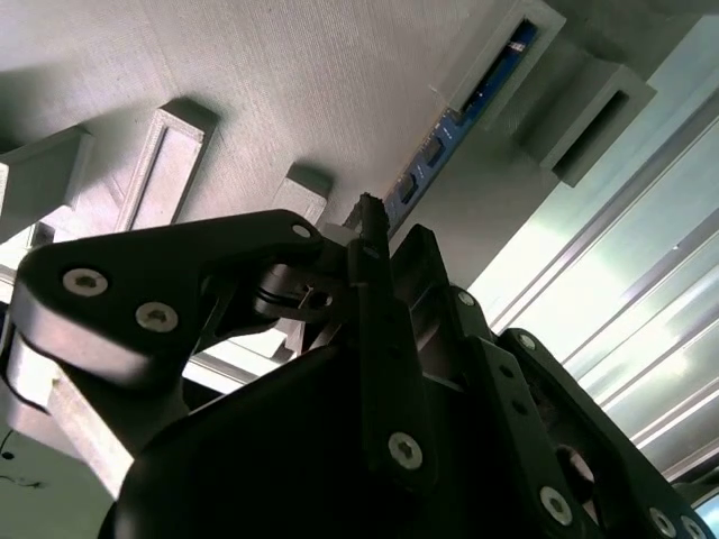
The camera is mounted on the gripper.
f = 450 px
<question>Which one's nearer, point [19, 119] or point [692, 343]?</question>
<answer>Point [19, 119]</answer>
<question>Looking at this photo, is the dark blue strip at [455, 135] or point [464, 502] farther from where the picture was taken?</question>
<answer>The dark blue strip at [455, 135]</answer>
<question>Estimate how far from the lens point [94, 75] is. I need it in inches.</question>
<answer>5.9 inches</answer>
<question>i need the depth for point [475, 143]
I need it in inches.</question>
<answer>6.3 inches</answer>
